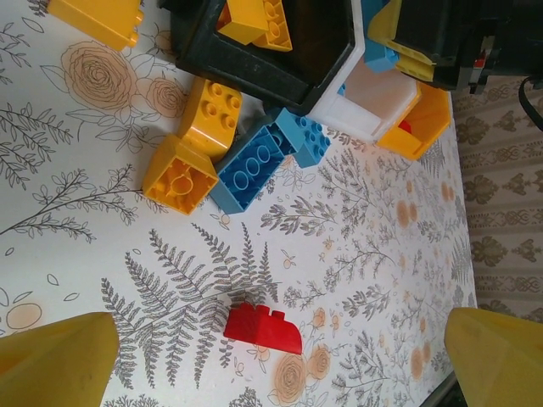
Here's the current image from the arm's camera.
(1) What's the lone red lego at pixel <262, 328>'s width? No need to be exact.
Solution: 2 centimeters or so.
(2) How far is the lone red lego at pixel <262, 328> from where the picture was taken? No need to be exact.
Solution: That's 21 centimeters.
